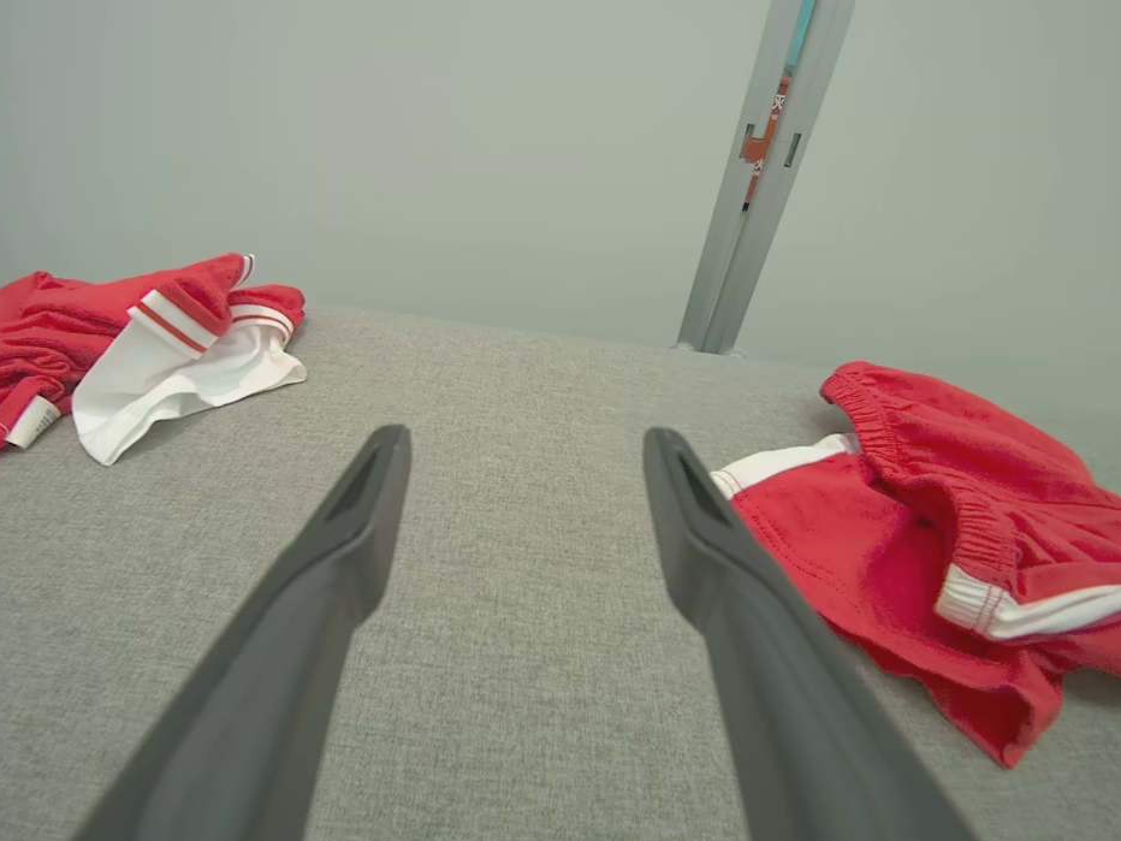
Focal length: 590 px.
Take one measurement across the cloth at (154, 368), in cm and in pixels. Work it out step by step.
True span ≈ 14.6 cm
Edges: (72, 405), (302, 304)
Apparent span = √((302 − 72)² + (405 − 304)²) = 251 px
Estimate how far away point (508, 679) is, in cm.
20.1
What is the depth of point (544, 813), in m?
0.170
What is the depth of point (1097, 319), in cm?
69.3
